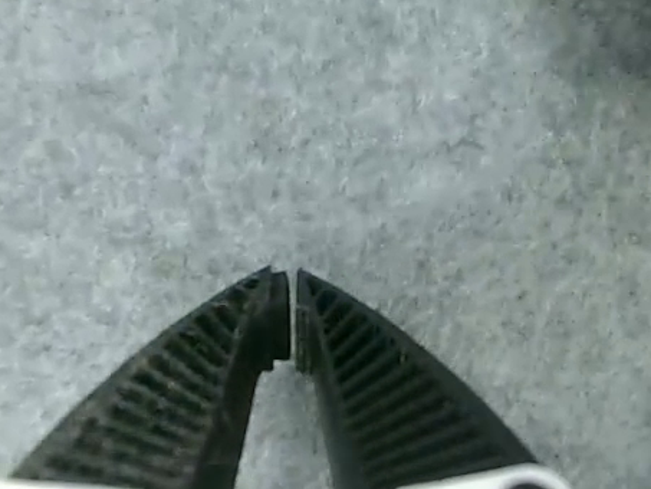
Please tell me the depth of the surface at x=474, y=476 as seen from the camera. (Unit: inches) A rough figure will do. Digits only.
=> 3
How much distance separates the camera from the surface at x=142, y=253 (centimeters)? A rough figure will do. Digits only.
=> 13
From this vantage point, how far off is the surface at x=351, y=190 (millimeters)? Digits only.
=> 137
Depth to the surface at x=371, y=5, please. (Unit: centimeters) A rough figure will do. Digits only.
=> 14
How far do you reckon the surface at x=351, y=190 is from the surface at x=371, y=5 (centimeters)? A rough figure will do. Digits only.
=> 4
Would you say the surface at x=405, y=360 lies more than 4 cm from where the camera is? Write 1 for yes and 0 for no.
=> 1
